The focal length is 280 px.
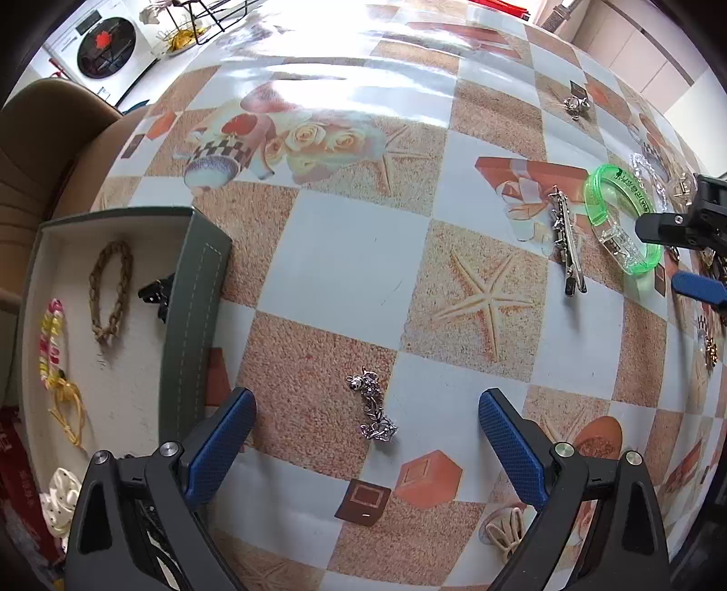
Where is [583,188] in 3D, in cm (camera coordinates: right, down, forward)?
(14.0, -7.9, 12.8)

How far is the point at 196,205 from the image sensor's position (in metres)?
0.131

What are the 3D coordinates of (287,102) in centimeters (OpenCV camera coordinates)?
(-5.1, -13.5, 14.0)

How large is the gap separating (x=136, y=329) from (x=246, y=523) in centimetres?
12.1

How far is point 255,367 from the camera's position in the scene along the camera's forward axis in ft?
0.389

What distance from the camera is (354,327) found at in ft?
0.394

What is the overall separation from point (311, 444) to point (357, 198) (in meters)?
0.117

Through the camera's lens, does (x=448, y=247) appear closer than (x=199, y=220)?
No

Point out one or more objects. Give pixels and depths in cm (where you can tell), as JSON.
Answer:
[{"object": "beaded bracelet", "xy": [49, 334]}, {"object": "black clip", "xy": [156, 292], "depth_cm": 10.4}, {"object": "brown chair", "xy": [42, 136]}, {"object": "silver hair clip", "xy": [565, 240], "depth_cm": 11.7}, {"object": "small silver ornament", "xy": [372, 406], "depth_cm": 11.5}, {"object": "grey jewelry tray", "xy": [193, 318], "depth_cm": 10.2}]

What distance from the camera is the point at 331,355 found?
0.119 m

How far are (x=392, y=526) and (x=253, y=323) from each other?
119 millimetres

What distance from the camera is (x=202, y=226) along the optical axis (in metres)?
0.097

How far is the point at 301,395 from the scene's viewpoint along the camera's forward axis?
11.7cm

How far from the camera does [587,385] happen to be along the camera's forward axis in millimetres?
113

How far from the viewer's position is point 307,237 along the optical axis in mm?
126

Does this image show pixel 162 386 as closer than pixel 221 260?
Yes

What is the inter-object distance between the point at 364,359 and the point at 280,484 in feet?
0.243
